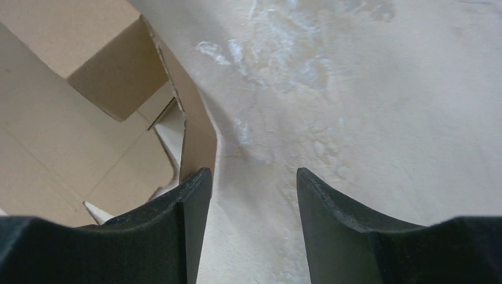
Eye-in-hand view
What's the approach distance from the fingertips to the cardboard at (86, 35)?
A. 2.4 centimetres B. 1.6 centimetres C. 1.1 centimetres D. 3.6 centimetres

D

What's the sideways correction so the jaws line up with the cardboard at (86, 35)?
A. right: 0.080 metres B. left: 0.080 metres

B

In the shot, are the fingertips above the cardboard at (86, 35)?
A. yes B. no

B

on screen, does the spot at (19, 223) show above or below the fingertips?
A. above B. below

B

